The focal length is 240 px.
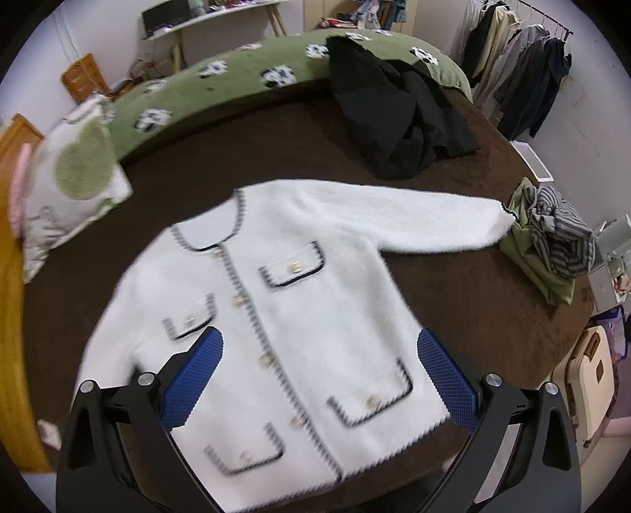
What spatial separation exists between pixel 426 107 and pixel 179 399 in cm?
69.8

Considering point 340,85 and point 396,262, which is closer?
point 396,262

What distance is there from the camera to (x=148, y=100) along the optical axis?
50.5 centimetres

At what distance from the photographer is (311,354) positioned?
1.158 feet

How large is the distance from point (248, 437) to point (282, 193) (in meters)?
0.450

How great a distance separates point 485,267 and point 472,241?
62 mm

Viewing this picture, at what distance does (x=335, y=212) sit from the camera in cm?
45.2

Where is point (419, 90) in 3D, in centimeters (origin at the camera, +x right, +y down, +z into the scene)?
(27.8, -45.6, 48.7)

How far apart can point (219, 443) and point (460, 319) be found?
0.468 m

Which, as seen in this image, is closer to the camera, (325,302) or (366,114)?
(325,302)

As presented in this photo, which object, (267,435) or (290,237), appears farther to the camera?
(290,237)

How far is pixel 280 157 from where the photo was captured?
0.537 metres

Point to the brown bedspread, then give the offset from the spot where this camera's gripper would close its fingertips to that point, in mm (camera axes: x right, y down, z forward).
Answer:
[473, 300], offset (300, 42, 253)

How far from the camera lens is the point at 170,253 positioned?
0.435 m

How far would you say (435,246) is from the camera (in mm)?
422

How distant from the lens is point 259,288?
399 mm

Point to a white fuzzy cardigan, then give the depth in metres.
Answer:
(308,308), 0.384 metres

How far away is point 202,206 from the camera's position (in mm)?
487

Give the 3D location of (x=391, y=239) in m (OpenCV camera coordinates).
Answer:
(0.138, -0.037, 0.425)
